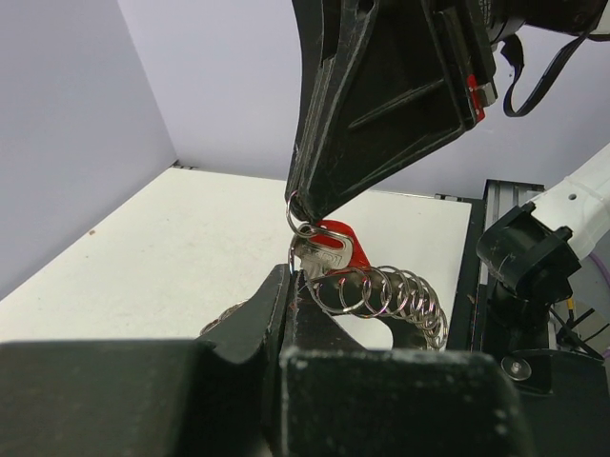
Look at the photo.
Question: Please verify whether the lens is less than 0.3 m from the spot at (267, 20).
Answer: no

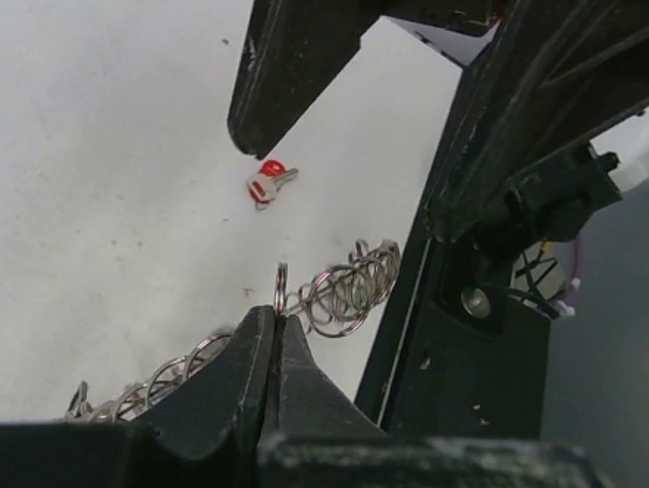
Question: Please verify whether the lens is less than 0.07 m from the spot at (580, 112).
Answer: no

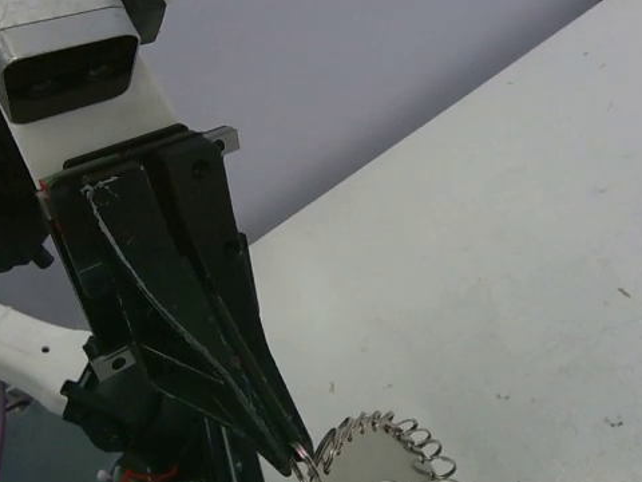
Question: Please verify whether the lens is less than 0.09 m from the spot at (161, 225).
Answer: no

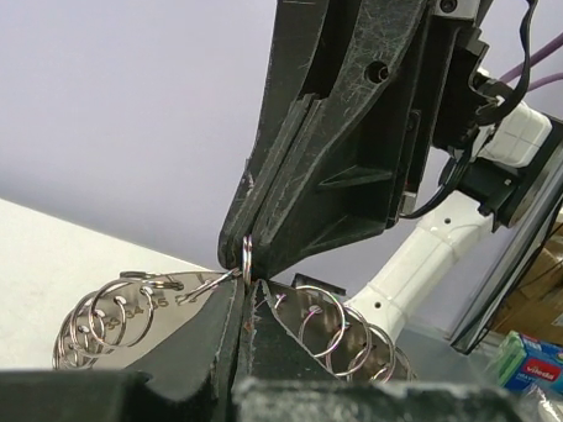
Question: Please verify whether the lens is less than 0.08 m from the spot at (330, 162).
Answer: no

